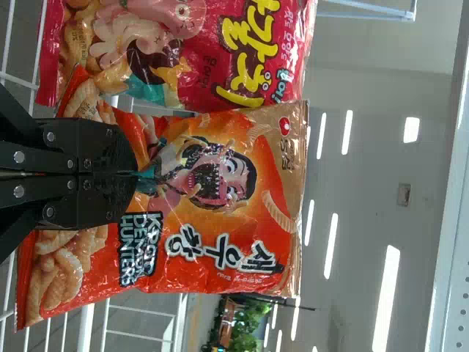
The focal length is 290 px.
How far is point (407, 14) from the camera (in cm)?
103.0
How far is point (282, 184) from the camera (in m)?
0.217
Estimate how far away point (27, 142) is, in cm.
11.7
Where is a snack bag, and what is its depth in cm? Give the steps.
Position in the image: (196, 55)
Opposite edges: (41, 56), (307, 56)
Size in pixels = 307 − 41 = 266 px
True size ≈ 21.8 cm
Depth = focal length × true size / size in pixels = 290 × 21.8 / 266 = 23.8 cm
